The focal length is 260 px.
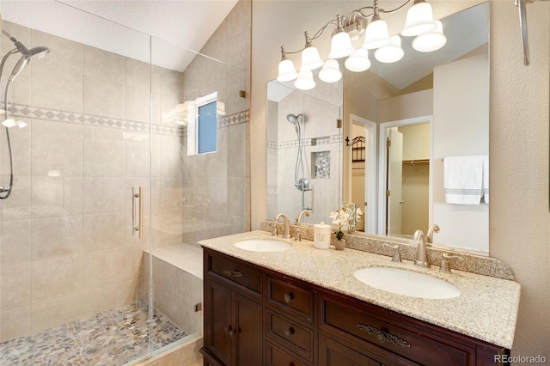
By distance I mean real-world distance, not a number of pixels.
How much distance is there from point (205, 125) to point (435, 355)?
2309 millimetres

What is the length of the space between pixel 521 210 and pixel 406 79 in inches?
32.1

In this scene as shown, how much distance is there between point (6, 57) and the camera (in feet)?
5.84

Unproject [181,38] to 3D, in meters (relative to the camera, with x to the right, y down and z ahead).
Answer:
(-0.90, -1.40, 2.48)

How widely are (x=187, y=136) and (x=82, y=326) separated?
186 centimetres

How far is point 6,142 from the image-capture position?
183cm

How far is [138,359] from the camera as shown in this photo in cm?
174

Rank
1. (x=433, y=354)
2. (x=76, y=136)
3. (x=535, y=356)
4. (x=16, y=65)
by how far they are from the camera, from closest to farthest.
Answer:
(x=433, y=354)
(x=535, y=356)
(x=16, y=65)
(x=76, y=136)

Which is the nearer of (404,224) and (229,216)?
(404,224)

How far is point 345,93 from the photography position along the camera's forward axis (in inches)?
65.6

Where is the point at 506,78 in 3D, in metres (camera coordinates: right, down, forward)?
(1.00, -0.45, 1.10)

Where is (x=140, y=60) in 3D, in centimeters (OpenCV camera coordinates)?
(-121, -110, 230)

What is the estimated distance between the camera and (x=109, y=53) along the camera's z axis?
227cm

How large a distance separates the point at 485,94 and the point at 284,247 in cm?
137

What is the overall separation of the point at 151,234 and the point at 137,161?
2.26 feet

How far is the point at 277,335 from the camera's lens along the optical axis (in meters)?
1.25

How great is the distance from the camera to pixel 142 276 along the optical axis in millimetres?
2326

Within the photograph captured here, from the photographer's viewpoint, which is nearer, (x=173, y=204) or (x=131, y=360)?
(x=131, y=360)

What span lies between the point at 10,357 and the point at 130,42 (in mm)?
2564

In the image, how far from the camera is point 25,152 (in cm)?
193

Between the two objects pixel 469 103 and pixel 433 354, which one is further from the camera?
pixel 469 103

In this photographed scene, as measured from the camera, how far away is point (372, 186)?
155cm

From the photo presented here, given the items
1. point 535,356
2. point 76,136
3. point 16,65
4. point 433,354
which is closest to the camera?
point 433,354
